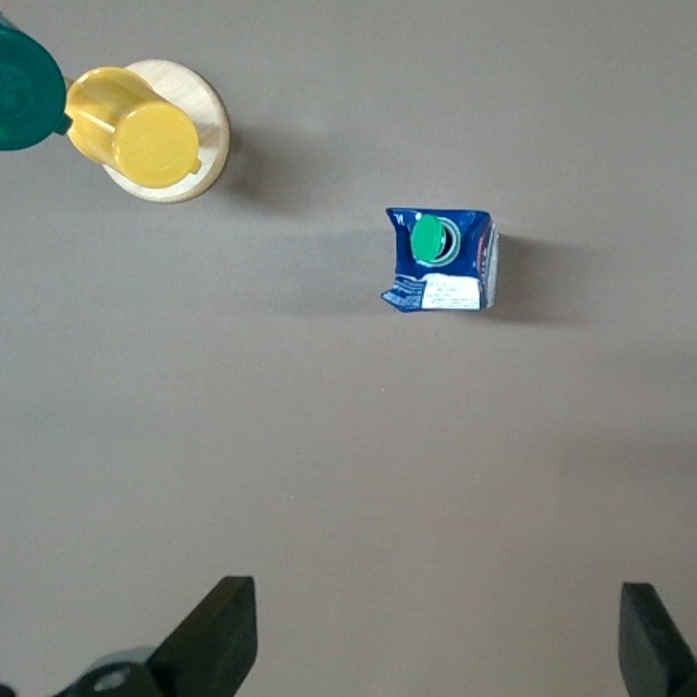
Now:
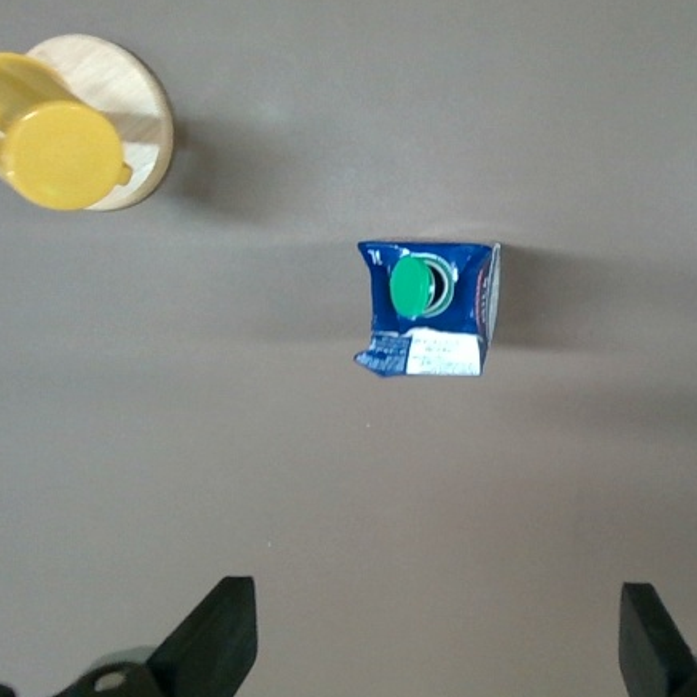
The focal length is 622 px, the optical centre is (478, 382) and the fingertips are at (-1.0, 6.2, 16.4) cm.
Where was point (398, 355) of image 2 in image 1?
[416, 295]
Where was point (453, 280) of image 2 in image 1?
[459, 237]
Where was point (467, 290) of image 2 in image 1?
[470, 245]
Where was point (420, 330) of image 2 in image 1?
[433, 276]
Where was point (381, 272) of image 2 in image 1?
[403, 231]
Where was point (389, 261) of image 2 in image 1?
[410, 222]
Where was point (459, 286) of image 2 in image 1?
[464, 242]
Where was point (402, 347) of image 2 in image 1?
[418, 289]
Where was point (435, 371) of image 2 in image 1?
[444, 306]
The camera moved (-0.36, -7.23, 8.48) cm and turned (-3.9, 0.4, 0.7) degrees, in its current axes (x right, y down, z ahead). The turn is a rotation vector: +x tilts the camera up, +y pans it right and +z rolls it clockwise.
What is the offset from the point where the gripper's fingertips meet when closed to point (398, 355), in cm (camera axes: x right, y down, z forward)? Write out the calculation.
In image 1: (416, 295)
Lens distortion: small
Corrected for the turn = (416, 295) rotated by (3.9, -0.4, -0.7) degrees = (410, 252)
Parallax in y = 252 - 355 = -103 px
Pixels from centre = 252 - 382 = -130 px
Depth = (focal length * move down - pixels from centre * move ahead) / parallax = (622 * (-7.23) - (-130) * 8.48) / (-103) = (-4497.06 - (-1102.4)) / (-103) = -3394.66 / (-103) = 33.0 cm
Right of the camera = (x - centre x) * depth / focal length = (398 - 478) * 33.0 / 622 = -4.2 cm
Down from the camera = (y - centre y) * depth / focal length = (355 - 382) * 33.0 / 622 = -1.4 cm
Offset = (right, down, depth) - fingertips = (-4.2, -1.4, 33.0) - (-1.0, 6.2, 16.4) = (-3.2, -7.6, 16.6) cm
Between the fingers? no
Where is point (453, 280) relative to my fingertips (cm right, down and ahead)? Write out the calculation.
In image 1: (459, 237)
Lens distortion: small
Corrected for the turn = (459, 237) rotated by (3.9, -0.4, -0.7) degrees = (452, 192)
Parallax in y = 192 - 280 = -88 px
Pixels from centre = 192 - 382 = -190 px
Depth = (focal length * move down - pixels from centre * move ahead) / parallax = (622 * (-7.23) - (-190) * 8.48) / (-88) = (-4497.06 - (-1611.2)) / (-88) = -2885.86 / (-88) = 32.8 cm
Right of the camera = (x - centre x) * depth / focal length = (453 - 478) * 32.8 / 622 = -1.3 cm
Down from the camera = (y - centre y) * depth / focal length = (280 - 382) * 32.8 / 622 = -5.4 cm
Offset = (right, down, depth) - fingertips = (-1.3, -5.4, 32.8) - (-1.0, 6.2, 16.4) = (-0.3, -11.6, 16.4) cm
Between the fingers? no
